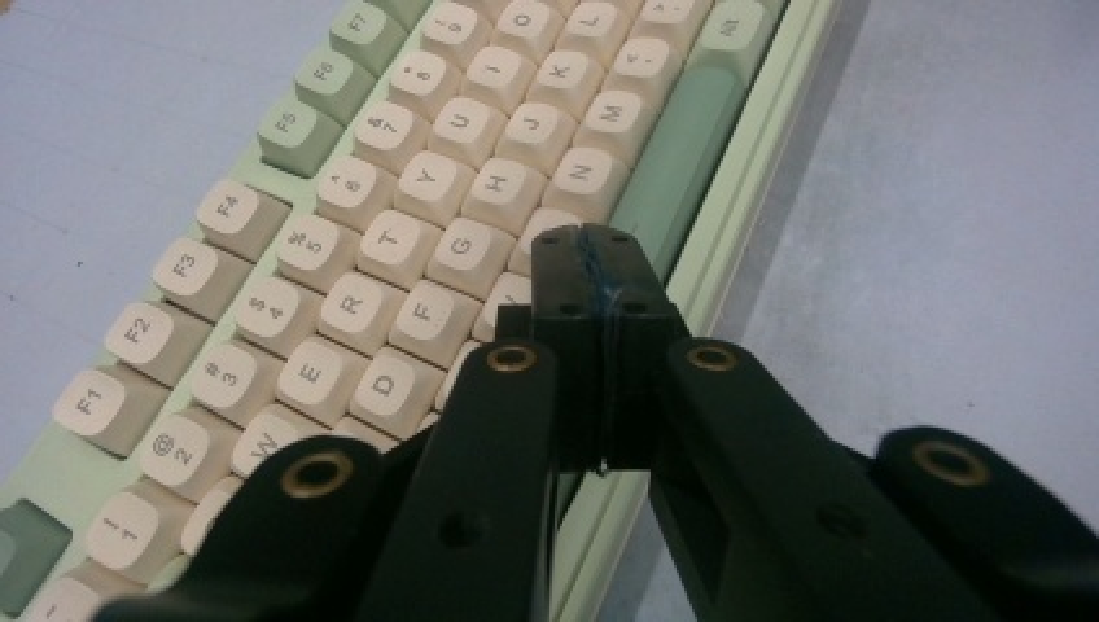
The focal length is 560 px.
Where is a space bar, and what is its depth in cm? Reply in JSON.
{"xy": [670, 180], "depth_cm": 13.3}
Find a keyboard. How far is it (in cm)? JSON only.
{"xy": [483, 123], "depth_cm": 14.9}
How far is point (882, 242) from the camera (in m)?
0.14
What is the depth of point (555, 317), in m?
0.09
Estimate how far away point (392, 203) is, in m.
0.15
